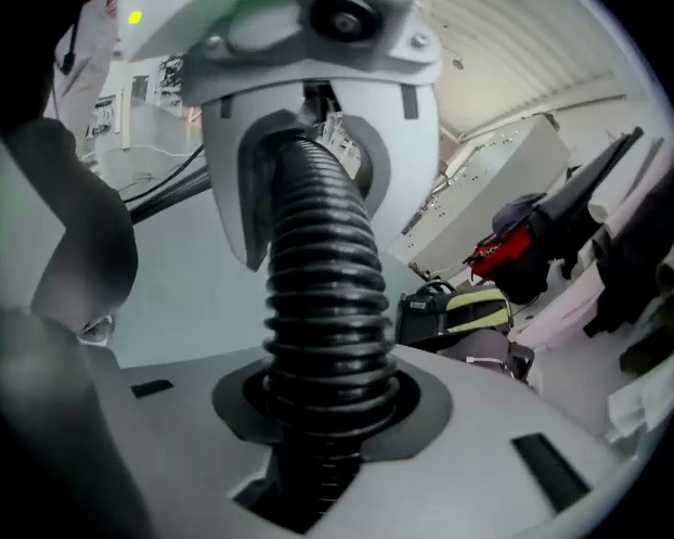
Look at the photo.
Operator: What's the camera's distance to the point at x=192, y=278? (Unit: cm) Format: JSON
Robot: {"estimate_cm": 41.0}
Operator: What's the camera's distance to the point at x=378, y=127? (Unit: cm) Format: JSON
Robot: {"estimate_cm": 6.1}
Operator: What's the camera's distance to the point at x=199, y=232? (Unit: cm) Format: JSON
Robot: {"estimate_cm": 50.4}
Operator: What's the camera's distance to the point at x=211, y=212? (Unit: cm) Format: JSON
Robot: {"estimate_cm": 58.3}
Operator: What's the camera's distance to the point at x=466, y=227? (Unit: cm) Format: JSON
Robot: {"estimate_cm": 111.1}
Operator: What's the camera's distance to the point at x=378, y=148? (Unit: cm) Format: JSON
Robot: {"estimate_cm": 7.0}
